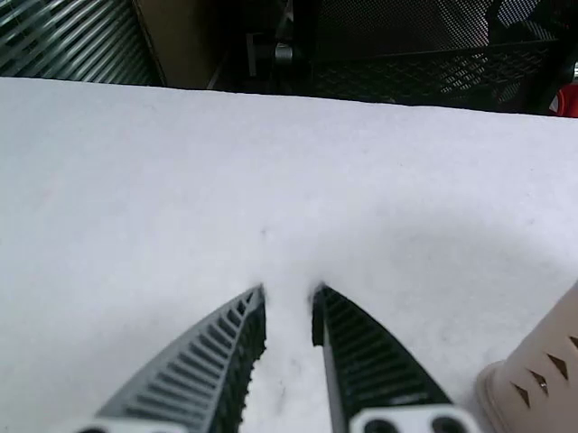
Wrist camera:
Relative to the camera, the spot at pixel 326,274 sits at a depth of 243 mm.
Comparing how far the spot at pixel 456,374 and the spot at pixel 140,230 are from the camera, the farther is the spot at pixel 140,230.
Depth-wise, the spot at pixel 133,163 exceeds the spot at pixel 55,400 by 99 mm.
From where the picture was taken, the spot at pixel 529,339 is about 166 mm away.
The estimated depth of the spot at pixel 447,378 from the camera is 207 mm.
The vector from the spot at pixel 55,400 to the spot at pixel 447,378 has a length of 195 mm.
